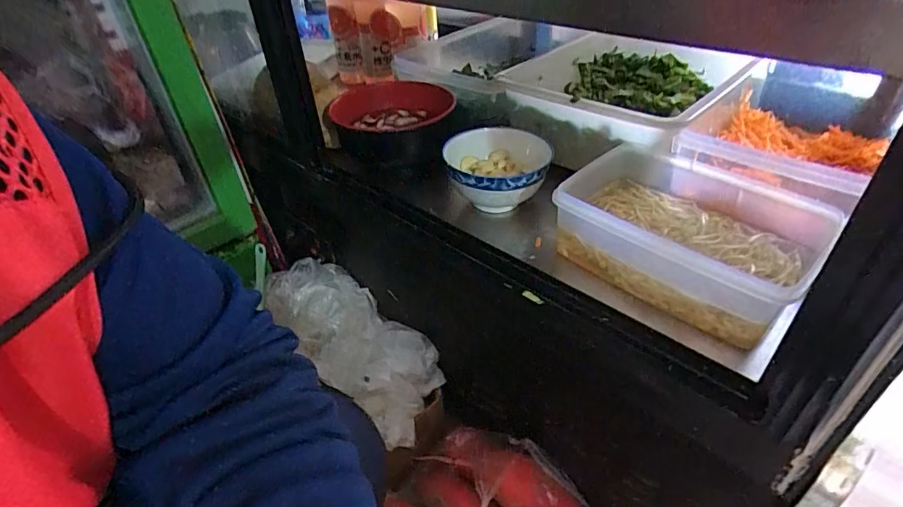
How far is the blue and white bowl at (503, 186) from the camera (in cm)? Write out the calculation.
Opposite edges: (442, 157), (553, 157)
Actual size ~ 13.3 cm
Size in pixels = 553 - 442 = 111 px
Focal length ~ 480 px
Distance from the camera = focal length * actual size / size in pixels = 480 * 13.3 / 111 = 57.5 cm
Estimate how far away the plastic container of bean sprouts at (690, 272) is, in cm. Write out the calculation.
Opposite edges: (569, 176), (806, 294)
Actual size ~ 26.2 cm
Size in pixels = sqrt((806 - 569)**2 + (294 - 176)**2) = 265 px
Distance from the camera = focal length * actual size / size in pixels = 480 * 26.2 / 265 = 47.5 cm
